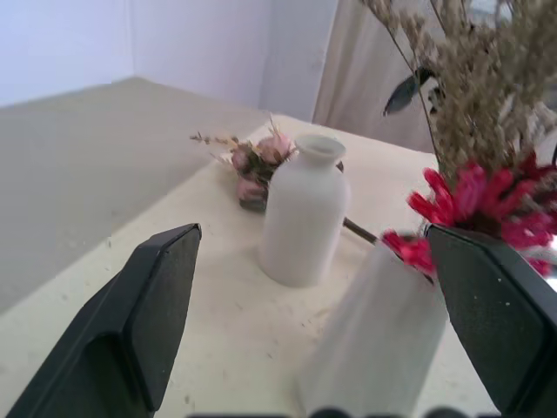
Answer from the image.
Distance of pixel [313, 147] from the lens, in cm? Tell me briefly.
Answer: It's roughly 29.9cm from the lens.
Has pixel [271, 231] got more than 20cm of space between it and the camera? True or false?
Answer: True
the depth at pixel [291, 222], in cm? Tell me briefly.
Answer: Roughly 30.3cm from the viewpoint.
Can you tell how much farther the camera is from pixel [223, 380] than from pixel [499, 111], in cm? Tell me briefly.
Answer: Something like 12.7cm.
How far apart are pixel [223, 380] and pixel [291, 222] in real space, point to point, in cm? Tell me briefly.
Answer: About 13.7cm apart.
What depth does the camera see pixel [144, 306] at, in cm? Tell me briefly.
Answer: It's 6.5cm away.
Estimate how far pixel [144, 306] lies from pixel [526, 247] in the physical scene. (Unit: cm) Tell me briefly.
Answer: Close to 13.4cm.
